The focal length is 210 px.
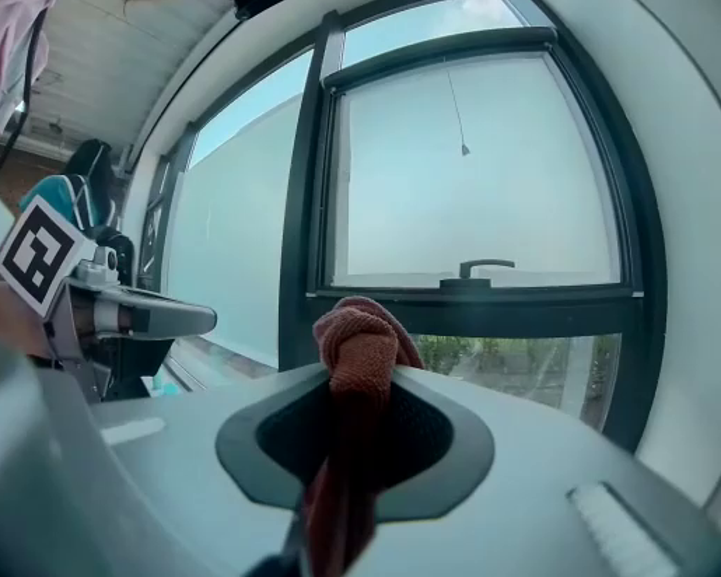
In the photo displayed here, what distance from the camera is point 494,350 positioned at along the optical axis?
49.3cm

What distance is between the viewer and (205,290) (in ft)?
3.525

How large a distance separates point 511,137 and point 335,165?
1.799ft

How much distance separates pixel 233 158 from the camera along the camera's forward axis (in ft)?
3.251

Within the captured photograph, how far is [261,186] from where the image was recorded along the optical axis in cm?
84.6

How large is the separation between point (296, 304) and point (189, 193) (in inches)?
60.15

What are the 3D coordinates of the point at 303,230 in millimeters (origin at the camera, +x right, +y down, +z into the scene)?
(-169, -168, 593)

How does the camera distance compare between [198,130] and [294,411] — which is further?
[198,130]

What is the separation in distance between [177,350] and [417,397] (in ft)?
6.722

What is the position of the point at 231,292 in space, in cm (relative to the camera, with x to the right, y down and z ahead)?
(-61.8, 2.8, 93.6)

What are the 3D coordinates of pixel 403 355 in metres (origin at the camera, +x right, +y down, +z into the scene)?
(0.022, 0.034, 0.105)

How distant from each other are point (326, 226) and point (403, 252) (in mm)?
247

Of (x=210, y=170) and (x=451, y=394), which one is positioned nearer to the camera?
(x=451, y=394)

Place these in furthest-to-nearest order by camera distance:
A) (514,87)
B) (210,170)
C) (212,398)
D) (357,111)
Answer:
1. (210,170)
2. (357,111)
3. (514,87)
4. (212,398)

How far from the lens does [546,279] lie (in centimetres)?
40.6

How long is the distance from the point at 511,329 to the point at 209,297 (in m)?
1.331

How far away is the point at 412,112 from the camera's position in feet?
1.754

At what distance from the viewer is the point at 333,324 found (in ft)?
0.326

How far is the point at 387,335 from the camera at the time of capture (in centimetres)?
9.8

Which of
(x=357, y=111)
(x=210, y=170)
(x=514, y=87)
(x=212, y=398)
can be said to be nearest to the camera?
(x=212, y=398)

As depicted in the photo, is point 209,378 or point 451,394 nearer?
point 451,394

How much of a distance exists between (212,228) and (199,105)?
1.376 meters

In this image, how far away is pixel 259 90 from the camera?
0.955 metres
